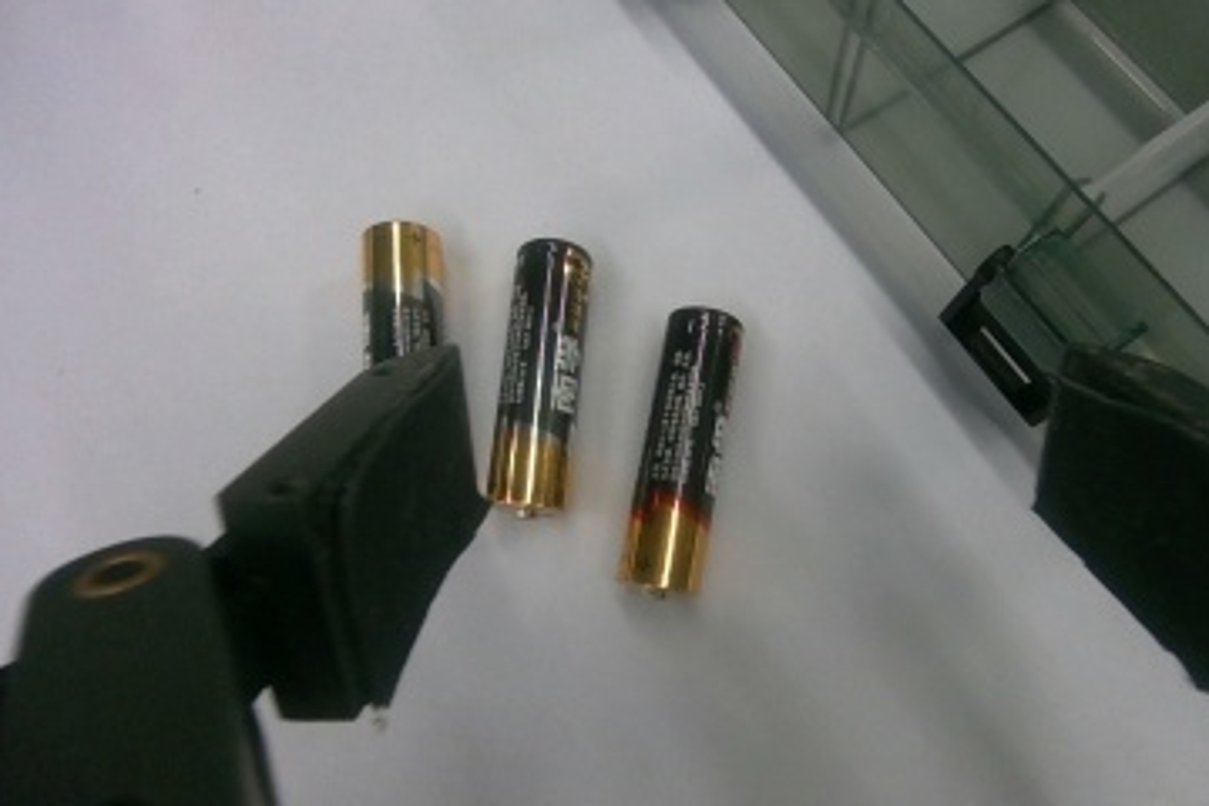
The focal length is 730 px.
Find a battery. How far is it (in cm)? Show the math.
Position in the image: (676, 478)
Opposite edges: (656, 592), (712, 312)
Span in the image = √((712 - 656)² + (592 - 312)²) = 286 px
Actual span ≈ 4.9 cm
Distance from the camera = focal length × actual span / span in the image = 730 × 4.9 / 286 = 12.5 cm
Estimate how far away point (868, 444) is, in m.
0.14
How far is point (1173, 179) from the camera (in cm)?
15.0
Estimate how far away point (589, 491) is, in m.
0.13
